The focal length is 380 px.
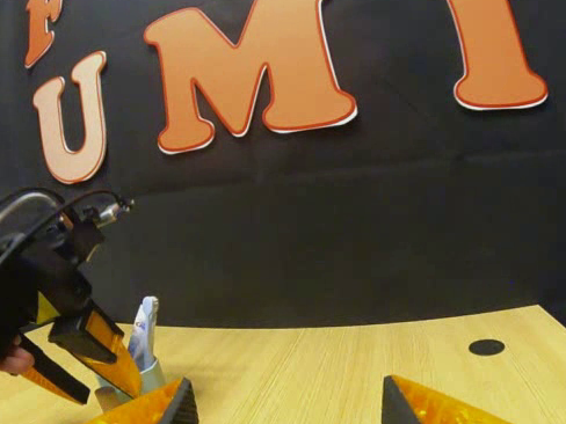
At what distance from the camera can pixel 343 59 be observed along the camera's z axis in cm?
53.0

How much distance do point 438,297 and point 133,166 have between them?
618 millimetres

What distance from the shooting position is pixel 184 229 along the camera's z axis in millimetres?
665

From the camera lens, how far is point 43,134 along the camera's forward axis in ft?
2.492

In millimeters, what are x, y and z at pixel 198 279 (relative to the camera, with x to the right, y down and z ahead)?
(-158, 144, 672)

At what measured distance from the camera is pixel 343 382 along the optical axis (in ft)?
1.326

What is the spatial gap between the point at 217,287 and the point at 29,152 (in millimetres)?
642

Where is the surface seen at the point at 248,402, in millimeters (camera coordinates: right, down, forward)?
(-40, 255, 382)

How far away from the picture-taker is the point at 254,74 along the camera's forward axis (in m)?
0.577

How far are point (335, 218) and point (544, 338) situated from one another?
15.19 inches

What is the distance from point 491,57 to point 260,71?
375 mm

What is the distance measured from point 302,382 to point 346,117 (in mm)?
433

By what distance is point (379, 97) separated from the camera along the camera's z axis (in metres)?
0.525

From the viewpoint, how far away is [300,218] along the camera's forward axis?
1.957ft

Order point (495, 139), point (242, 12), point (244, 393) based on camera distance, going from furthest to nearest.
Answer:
point (242, 12), point (495, 139), point (244, 393)

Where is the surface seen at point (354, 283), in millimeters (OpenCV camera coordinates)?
(117, 132, 586)

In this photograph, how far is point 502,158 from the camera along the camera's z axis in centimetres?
48.4

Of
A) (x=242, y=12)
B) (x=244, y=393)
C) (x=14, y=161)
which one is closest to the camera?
(x=244, y=393)

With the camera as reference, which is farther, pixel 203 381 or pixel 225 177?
pixel 225 177

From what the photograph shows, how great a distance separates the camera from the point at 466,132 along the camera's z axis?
49.5cm

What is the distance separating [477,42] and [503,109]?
12.7cm

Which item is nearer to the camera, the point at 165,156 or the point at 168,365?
the point at 168,365
